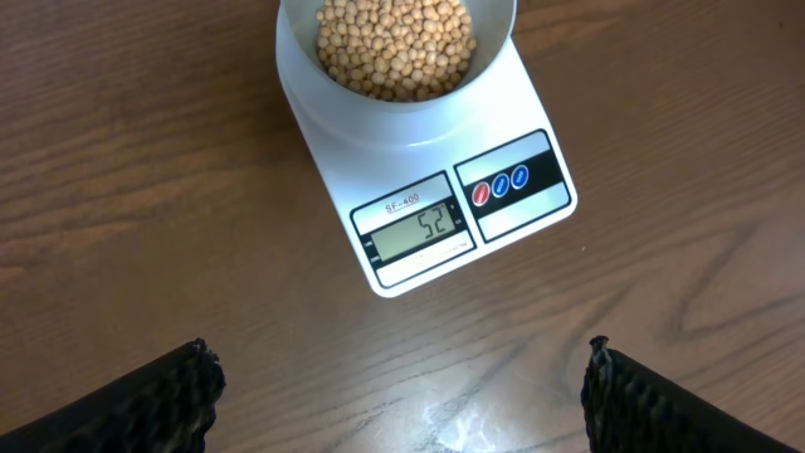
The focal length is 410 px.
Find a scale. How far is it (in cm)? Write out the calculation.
Pixel: (445, 175)
Edges: (315, 160), (523, 68)
Size in the image = √((523 − 315)² + (160 − 68)²) = 227 px
True size ≈ 15.0 cm
Depth = focal length × true size / size in the image = 410 × 15.0 / 227 = 27.1 cm
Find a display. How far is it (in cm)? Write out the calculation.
Pixel: (425, 225)
Edges: (376, 249), (449, 215)
Size in the image = √((449 − 376)² + (249 − 215)²) = 81 px
True size ≈ 5.2 cm
Depth = focal length × true size / size in the image = 410 × 5.2 / 81 = 26.3 cm
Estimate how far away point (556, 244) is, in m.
0.288
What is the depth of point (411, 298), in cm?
27.7
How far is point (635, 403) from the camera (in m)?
0.082
